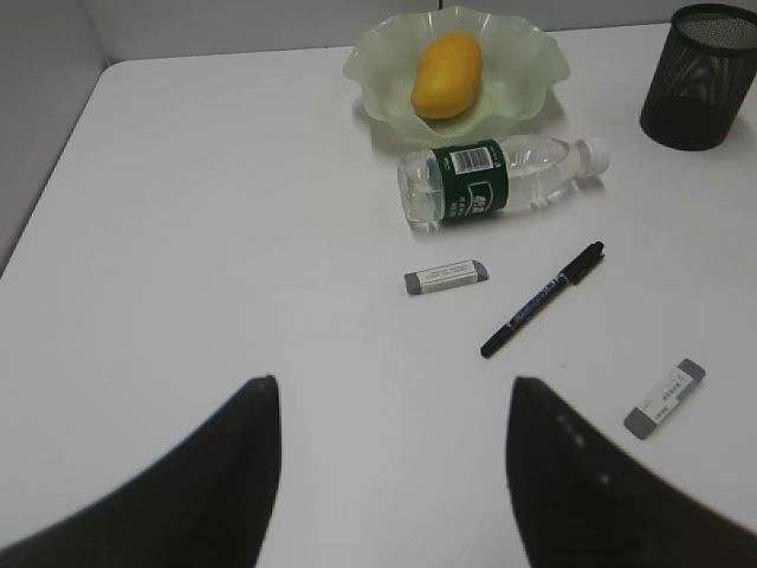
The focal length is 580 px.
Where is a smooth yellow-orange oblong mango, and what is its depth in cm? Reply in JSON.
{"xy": [447, 77], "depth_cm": 55.5}
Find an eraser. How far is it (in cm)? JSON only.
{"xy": [464, 272], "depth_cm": 44.9}
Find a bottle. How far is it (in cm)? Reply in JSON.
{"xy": [516, 172], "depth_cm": 47.1}
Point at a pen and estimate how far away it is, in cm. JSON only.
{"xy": [571, 275], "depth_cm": 44.1}
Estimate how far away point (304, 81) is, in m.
0.65
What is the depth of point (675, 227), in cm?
47.8
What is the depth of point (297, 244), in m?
0.49
